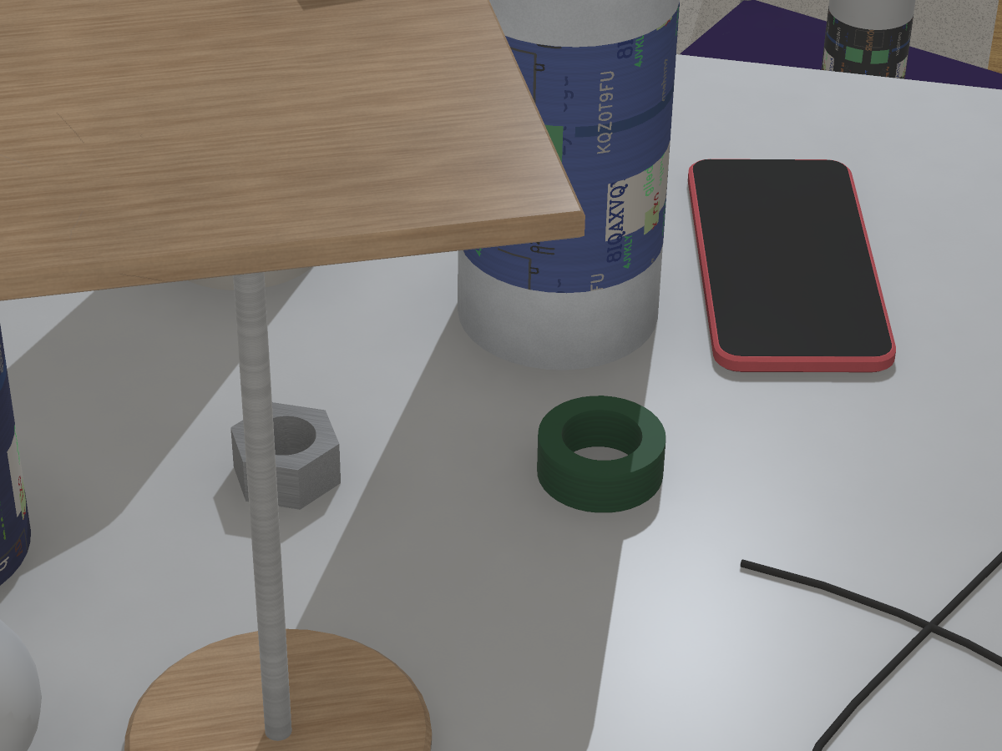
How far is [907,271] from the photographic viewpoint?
1024 mm

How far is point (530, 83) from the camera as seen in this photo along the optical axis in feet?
2.890

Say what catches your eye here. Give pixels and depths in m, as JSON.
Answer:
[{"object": "nut", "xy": [296, 455], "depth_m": 0.882}]

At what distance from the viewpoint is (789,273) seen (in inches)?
39.65

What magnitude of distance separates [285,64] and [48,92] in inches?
2.52

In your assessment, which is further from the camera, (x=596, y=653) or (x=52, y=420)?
(x=52, y=420)

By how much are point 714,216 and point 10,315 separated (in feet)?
1.049

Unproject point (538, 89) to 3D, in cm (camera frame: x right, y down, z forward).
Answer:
(1.4, -11.1, 88.1)

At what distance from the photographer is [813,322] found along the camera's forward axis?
978 mm

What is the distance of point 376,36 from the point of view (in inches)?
24.84

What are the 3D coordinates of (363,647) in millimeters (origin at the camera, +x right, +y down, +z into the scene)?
(-49, 98, 815)

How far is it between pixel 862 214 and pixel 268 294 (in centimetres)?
28.1

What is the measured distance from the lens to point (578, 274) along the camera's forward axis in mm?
933

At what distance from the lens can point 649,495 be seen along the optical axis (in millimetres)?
893

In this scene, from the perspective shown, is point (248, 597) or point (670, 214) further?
point (670, 214)

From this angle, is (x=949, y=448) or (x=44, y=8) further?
(x=949, y=448)

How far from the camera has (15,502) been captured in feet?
2.744

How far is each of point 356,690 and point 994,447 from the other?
293 millimetres
